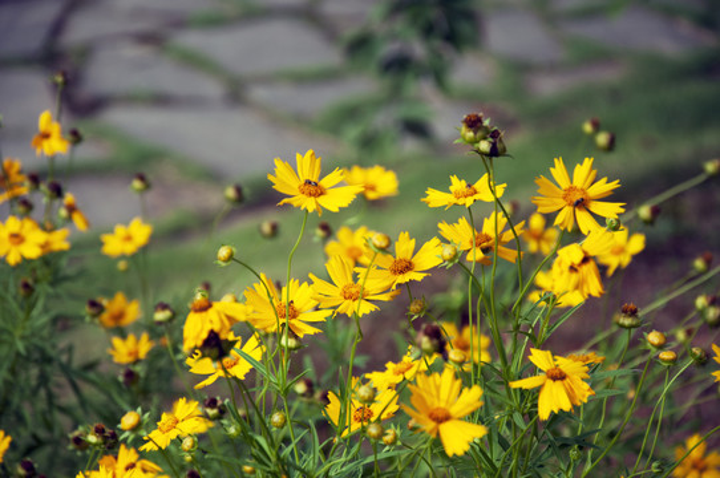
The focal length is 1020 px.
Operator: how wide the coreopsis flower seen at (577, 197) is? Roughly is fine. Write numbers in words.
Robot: five centimetres
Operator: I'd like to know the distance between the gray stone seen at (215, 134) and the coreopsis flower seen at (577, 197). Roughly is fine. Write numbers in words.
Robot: ninety-two centimetres
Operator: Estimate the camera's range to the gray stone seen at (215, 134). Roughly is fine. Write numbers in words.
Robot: one hundred forty-one centimetres
